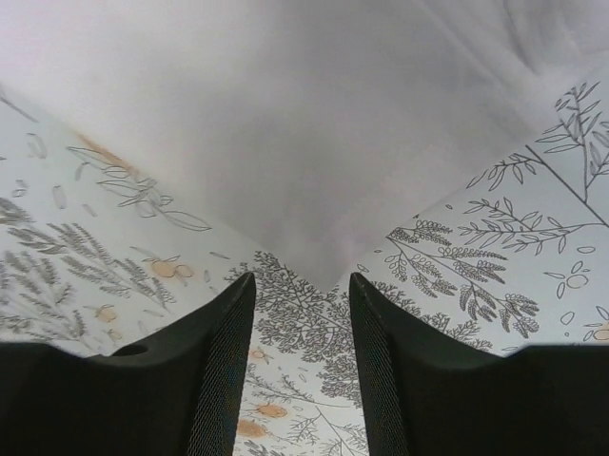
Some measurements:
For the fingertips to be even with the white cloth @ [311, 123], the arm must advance 1.2 inches.
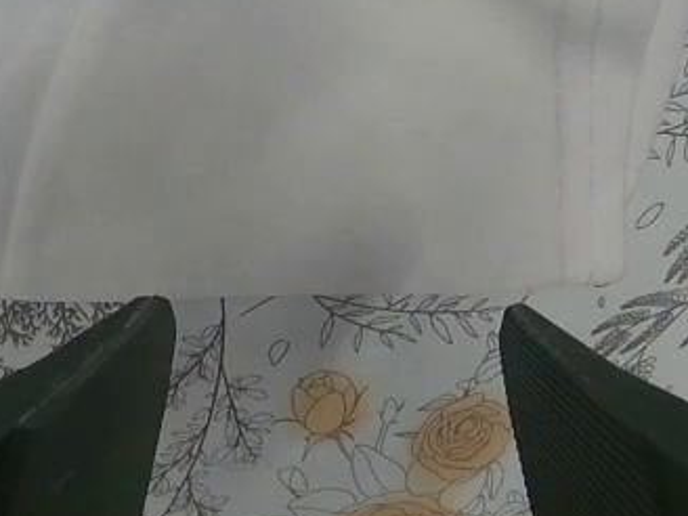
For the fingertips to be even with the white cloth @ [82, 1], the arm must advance 1.6 inches.
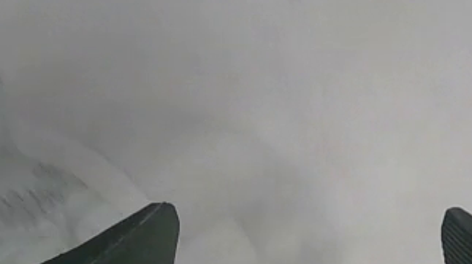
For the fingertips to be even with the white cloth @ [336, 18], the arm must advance 4.4 inches.
